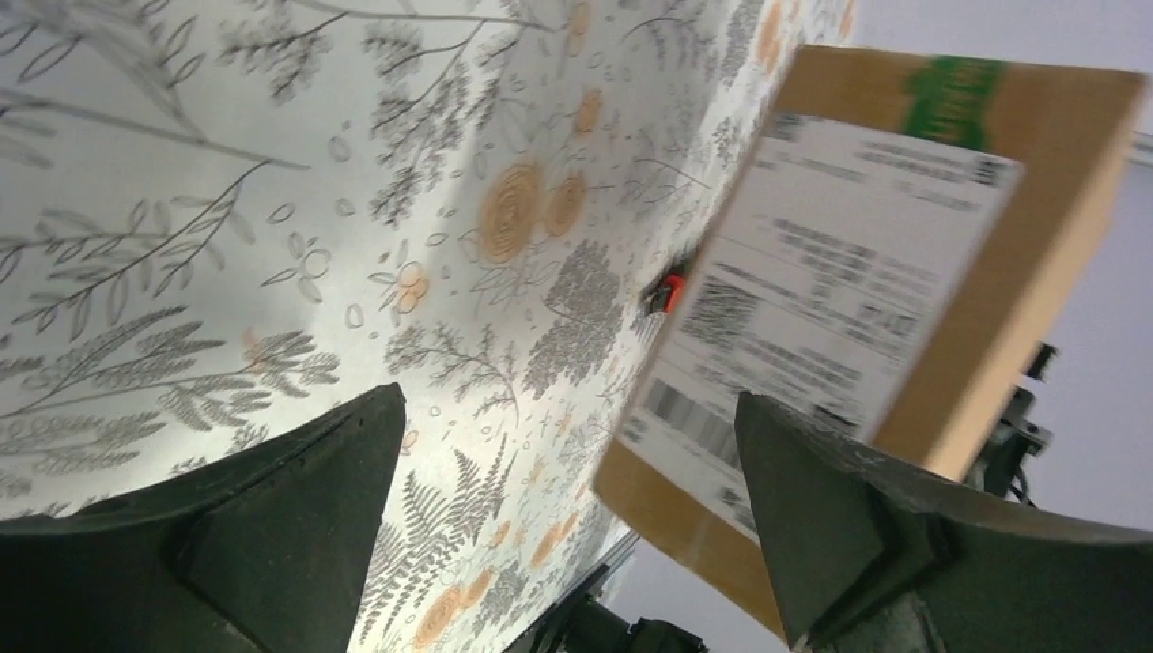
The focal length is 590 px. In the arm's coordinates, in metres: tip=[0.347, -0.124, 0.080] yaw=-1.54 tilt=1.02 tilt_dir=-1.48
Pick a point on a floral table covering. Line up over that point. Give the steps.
Floral table covering: pixel (346, 196)
Spot straight below the gripper: (373, 306)
Offset right in the picture ≈ 0.003 m
Offset up in the picture ≈ 0.038 m
Picture right, in the arm's axes = (cos(yaw), sin(yaw)) = (cos(-1.54), sin(-1.54)) = (0.031, -1.000)
Picture up, in the arm's axes = (-sin(yaw), cos(yaw)) = (1.000, 0.031)
Move = offset right × picture right + offset up × picture up = 0.003 × (0.031, -1.000) + 0.038 × (1.000, 0.031) = (0.038, -0.002) m
Target = tip + move = (0.347, -0.124) + (0.038, -0.002) = (0.385, -0.126) m
Length of the move = √(0.038² + (-0.002)²) = 0.038 m
Lined up to begin with (within 0.02 m)? 0.038 ≥ 0.02, so no
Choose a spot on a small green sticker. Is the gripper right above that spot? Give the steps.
Small green sticker: pixel (951, 87)
Spot straight below the gripper: (373, 306)
Offset right in the picture ≈ 0.122 m
Offset up in the picture ≈ 0.049 m
Picture right, in the arm's axes = (cos(yaw), sin(yaw)) = (cos(-1.54), sin(-1.54)) = (0.031, -1.000)
Picture up, in the arm's axes = (-sin(yaw), cos(yaw)) = (1.000, 0.031)
Move = offset right × picture right + offset up × picture up = 0.122 × (0.031, -1.000) + 0.049 × (1.000, 0.031) = (0.053, -0.120) m
Target = tip + move = (0.347, -0.124) + (0.053, -0.120) = (0.400, -0.244) m
Length of the move = √(0.053² + (-0.120)²) = 0.131 m
Lined up (within 0.02 m)? 0.131 ≥ 0.02, so no
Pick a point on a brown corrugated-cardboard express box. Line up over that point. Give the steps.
Brown corrugated-cardboard express box: pixel (1046, 116)
Spot straight below the gripper: (373, 306)
Offset right in the picture ≈ 0.116 m
Offset up in the picture ≈ 0.049 m
Picture right, in the arm's axes = (cos(yaw), sin(yaw)) = (cos(-1.54), sin(-1.54)) = (0.031, -1.000)
Picture up, in the arm's axes = (-sin(yaw), cos(yaw)) = (1.000, 0.031)
Move = offset right × picture right + offset up × picture up = 0.116 × (0.031, -1.000) + 0.049 × (1.000, 0.031) = (0.053, -0.114) m
Target = tip + move = (0.347, -0.124) + (0.053, -0.114) = (0.400, -0.238) m
Length of the move = √(0.053² + (-0.114)²) = 0.126 m
Lined up to begin with (within 0.02 m)? 0.126 ≥ 0.02, so no
